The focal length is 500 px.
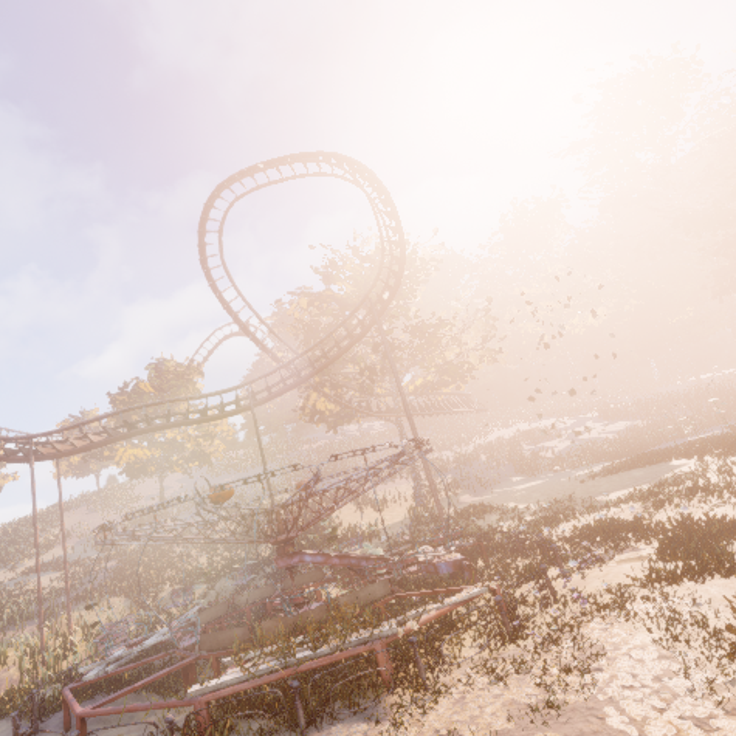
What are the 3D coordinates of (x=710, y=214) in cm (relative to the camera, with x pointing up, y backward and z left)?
(1655, -5470, -3581)

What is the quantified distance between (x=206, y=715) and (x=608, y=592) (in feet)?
25.5

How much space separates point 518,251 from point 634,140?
2140 cm

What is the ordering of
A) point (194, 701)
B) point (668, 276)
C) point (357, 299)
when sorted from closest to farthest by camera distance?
point (194, 701) < point (357, 299) < point (668, 276)

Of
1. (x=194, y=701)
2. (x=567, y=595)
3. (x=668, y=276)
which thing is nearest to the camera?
(x=194, y=701)

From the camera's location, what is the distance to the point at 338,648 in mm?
9319

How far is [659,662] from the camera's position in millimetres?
7645

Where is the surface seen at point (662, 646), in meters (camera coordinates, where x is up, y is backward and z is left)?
(-3.90, -7.97, -4.12)

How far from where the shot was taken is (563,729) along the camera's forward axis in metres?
6.45

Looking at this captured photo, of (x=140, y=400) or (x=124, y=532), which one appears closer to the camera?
(x=124, y=532)

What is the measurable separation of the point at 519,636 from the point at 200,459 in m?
38.1

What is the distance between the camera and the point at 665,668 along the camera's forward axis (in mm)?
7450

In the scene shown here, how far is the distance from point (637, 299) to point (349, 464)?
2232 inches

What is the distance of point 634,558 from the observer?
1295 cm

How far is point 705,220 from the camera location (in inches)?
2135

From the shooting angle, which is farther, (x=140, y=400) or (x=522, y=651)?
(x=140, y=400)

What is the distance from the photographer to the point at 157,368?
46.2 meters

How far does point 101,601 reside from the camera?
30648mm

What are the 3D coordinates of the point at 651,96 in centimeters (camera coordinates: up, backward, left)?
(3433, -6270, -3525)

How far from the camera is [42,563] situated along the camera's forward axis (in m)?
44.1

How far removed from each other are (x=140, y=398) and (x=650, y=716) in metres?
42.5

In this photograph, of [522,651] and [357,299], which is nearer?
[522,651]

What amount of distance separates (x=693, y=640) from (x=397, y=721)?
14.6 ft
